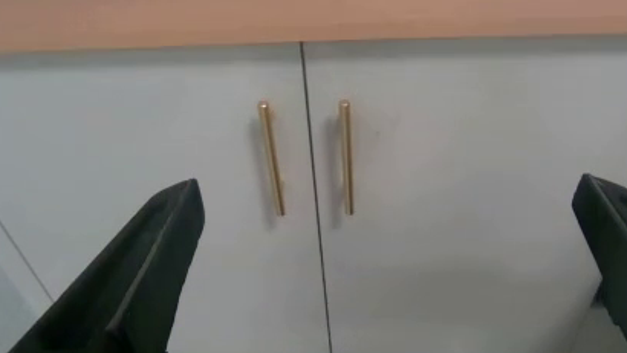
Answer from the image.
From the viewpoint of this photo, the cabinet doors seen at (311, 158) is 22.1 inches away.
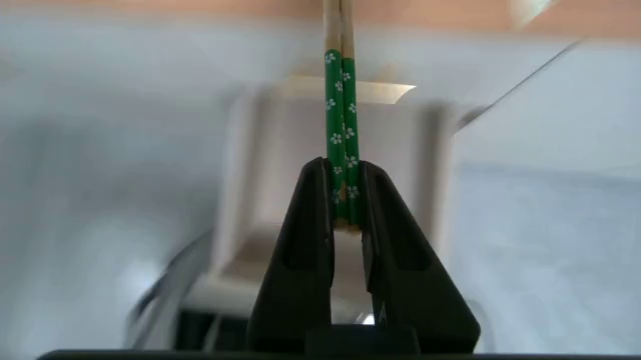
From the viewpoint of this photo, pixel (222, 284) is 19.4 inches away.
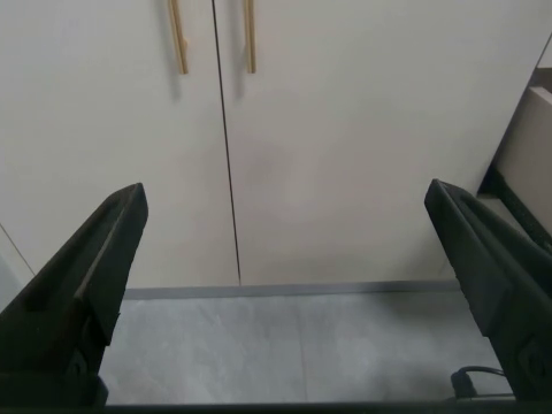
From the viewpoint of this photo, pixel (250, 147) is 21.3 inches away.
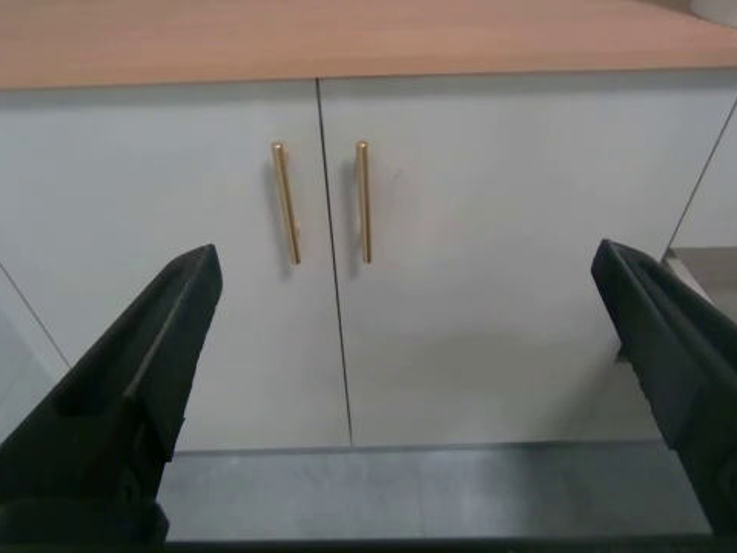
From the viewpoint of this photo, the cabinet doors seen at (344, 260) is 23.3 inches away.
